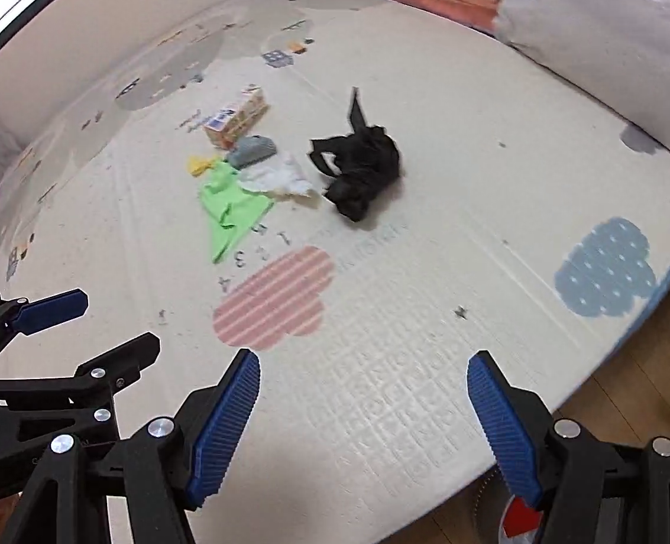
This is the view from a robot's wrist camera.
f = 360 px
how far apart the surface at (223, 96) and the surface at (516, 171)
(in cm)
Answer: 58.0 centimetres.
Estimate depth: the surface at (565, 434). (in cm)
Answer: 7.0 centimetres.
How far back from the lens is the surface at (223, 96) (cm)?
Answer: 66.8 centimetres.
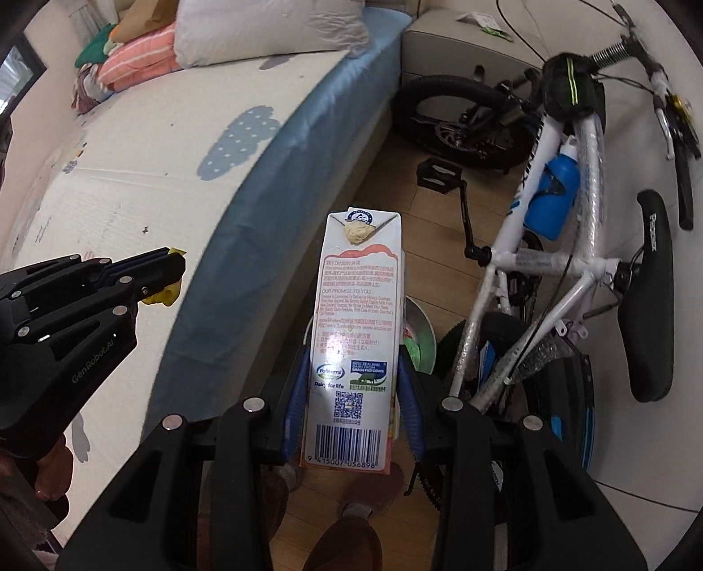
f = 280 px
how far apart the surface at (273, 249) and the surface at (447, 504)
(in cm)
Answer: 40.3 centimetres.
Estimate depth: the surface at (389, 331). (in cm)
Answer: 10.9 centimetres.
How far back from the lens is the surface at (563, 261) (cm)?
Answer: 30.1 centimetres.
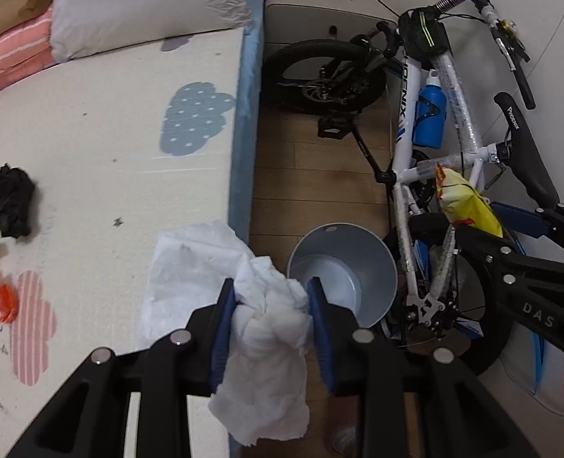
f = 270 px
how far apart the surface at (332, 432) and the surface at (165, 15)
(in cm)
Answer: 106.8 centimetres.
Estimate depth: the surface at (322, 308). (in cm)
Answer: 9.4 centimetres.
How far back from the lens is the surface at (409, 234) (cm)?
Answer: 55.8 centimetres.
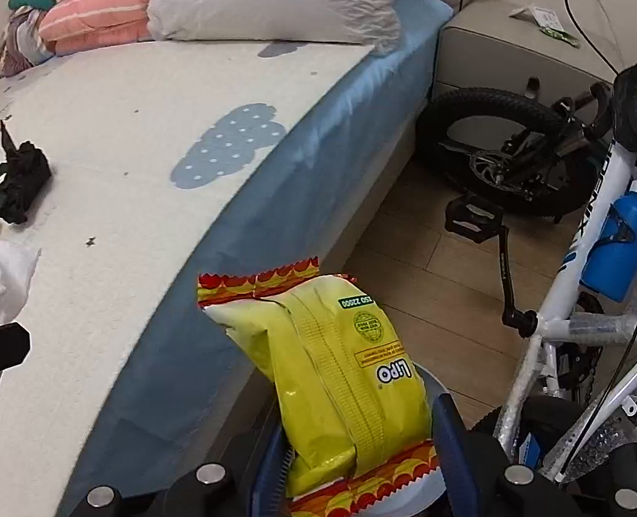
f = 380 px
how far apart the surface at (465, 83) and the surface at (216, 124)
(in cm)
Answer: 58.2 centimetres.
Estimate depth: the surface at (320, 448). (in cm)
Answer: 8.8 centimetres.
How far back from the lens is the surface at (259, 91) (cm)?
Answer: 47.1 centimetres.
